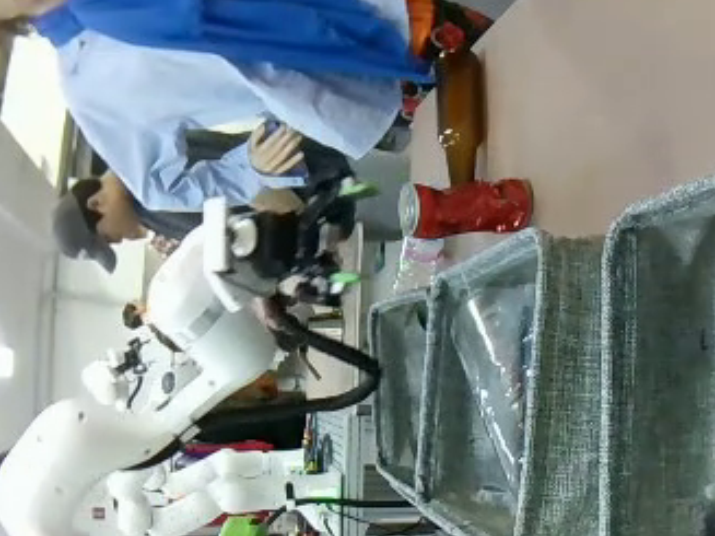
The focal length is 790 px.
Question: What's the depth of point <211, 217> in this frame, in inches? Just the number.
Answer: 33.3

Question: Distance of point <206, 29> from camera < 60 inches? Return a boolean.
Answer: True

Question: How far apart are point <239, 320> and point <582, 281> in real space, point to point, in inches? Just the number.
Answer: 20.9

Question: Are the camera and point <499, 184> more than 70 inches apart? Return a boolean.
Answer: False

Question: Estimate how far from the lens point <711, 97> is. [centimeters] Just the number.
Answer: 46.2

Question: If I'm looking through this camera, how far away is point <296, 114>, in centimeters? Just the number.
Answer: 125.7

